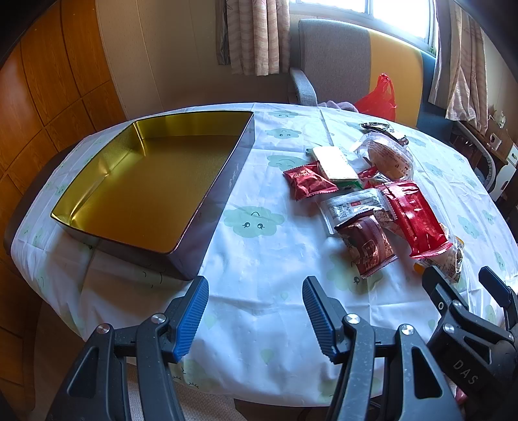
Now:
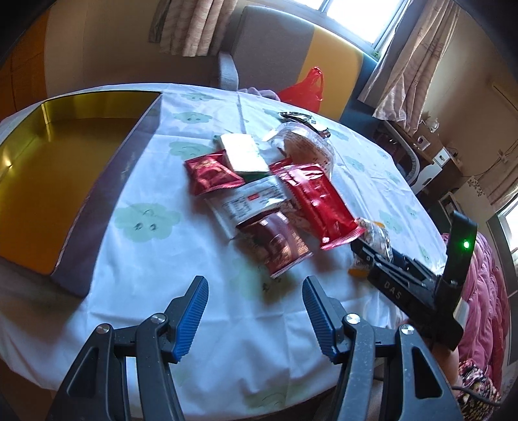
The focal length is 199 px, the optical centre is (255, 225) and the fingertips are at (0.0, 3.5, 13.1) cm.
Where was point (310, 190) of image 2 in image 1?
[405, 204]
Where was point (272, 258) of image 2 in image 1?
[363, 259]
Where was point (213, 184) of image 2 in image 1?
[311, 190]
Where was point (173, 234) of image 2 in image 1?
[278, 232]
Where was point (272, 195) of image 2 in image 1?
[372, 204]
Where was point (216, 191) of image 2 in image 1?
[314, 196]
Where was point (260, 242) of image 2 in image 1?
[354, 243]
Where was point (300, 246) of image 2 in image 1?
[387, 250]
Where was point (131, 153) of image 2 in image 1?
[236, 164]
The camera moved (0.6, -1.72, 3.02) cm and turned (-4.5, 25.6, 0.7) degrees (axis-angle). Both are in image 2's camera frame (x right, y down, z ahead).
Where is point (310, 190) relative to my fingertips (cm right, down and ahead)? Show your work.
Match in image 1: (405, 204)
Lens distortion: too large to triangulate
Estimated depth ~ 22.1 cm
Right of the camera ~ 6.4 cm
Down from the camera ~ -4.0 cm
Offset = (right, down, depth) - fingertips = (6.4, -4.0, 22.1) - (0.0, 3.5, 13.1) = (6.4, -7.5, 9.0) cm
Is that point where the fingertips would close? no
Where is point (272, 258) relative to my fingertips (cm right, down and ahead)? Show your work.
Match in image 1: (363, 259)
Lens distortion: too large to triangulate
Estimated depth ~ 17.4 cm
Right of the camera = (x - centre x) * depth / focal length = (272 - 255) * 17.4 / 199 = 1.5 cm
Down from the camera = (y - centre y) * depth / focal length = (258 - 225) * 17.4 / 199 = 2.9 cm
Offset = (right, down, depth) - fingertips = (1.5, 2.9, 17.4) - (0.0, 3.5, 13.1) = (1.5, -0.6, 4.3) cm
Is that point where the fingertips would close? no
